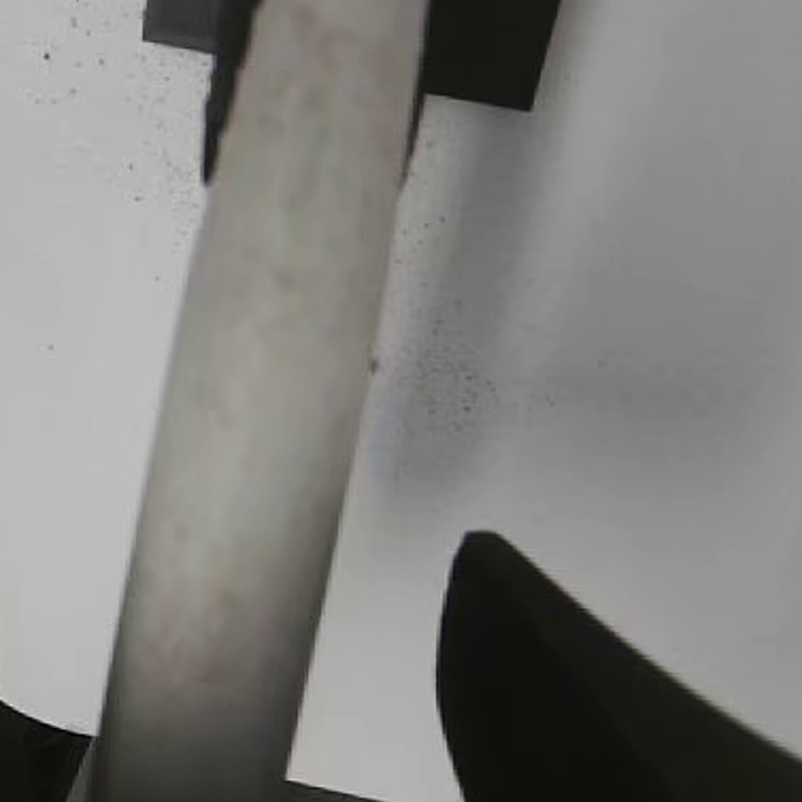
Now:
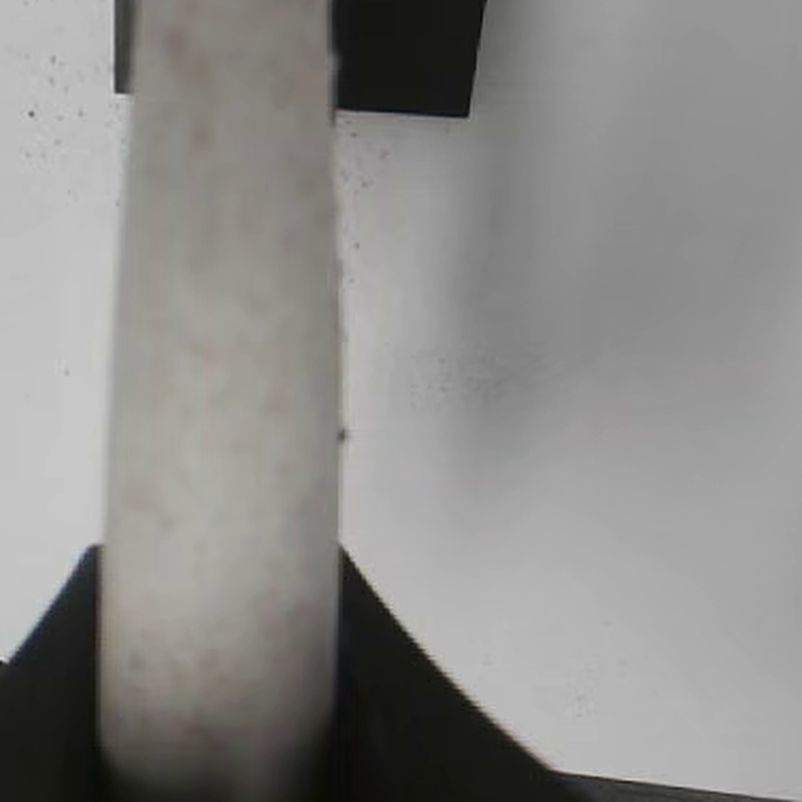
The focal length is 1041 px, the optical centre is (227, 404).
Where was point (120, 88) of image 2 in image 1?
[148, 37]
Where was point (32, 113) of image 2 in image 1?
[48, 55]
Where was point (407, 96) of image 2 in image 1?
[466, 80]
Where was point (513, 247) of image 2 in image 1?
[561, 261]
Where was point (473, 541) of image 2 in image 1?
hidden
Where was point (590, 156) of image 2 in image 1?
[658, 168]
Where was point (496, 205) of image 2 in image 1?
[549, 212]
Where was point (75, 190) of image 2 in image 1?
[86, 147]
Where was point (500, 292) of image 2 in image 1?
[541, 309]
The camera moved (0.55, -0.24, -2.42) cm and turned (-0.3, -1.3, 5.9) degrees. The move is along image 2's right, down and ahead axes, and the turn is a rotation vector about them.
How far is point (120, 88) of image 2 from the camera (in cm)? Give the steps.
In image 1: (148, 37)
Lens distortion: small
With the camera's turn undone = (148, 37) rotated by (0.3, 1.3, -5.9) degrees = (134, 40)
Parallax in y = 40 - 88 = -48 px
Pixels from centre = 40 - 404 = -364 px
Depth = (focal length × move down - pixels from centre × move ahead) / parallax = (1041 × (-0.24) - (-364) × (-2.42)) / (-48) = (-249.84 - 880.88) / (-48) = -1130.72 / (-48) = 23.6 cm
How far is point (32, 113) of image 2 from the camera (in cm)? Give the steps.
In image 1: (48, 55)
Lens distortion: small
With the camera's turn undone = (48, 55) rotated by (0.3, 1.3, -5.9) degrees = (37, 69)
Parallax in y = 69 - 113 = -44 px
Pixels from centre = 69 - 404 = -335 px
Depth = (focal length × move down - pixels from centre × move ahead) / parallax = (1041 × (-0.24) - (-335) × (-2.42)) / (-44) = (-249.84 - 810.7) / (-44) = -1060.54 / (-44) = 24.1 cm
